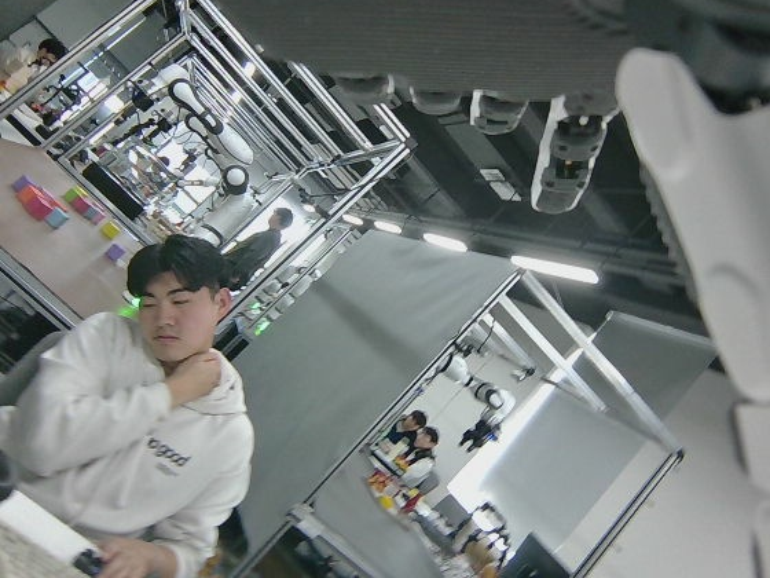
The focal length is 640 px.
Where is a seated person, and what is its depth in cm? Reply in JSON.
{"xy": [131, 428], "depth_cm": 128.8}
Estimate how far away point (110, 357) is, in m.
1.31
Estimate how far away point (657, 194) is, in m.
0.09
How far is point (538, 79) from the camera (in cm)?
10.2
